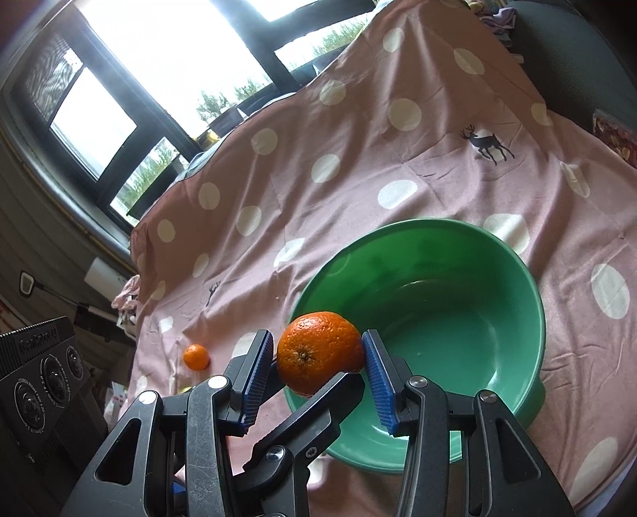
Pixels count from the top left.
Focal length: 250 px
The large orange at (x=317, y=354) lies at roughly 0.101 m from the camera.
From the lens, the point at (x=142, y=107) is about 0.743 m away.
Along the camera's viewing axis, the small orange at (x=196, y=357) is 0.354 m out.
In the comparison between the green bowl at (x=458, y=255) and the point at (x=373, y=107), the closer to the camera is the green bowl at (x=458, y=255).
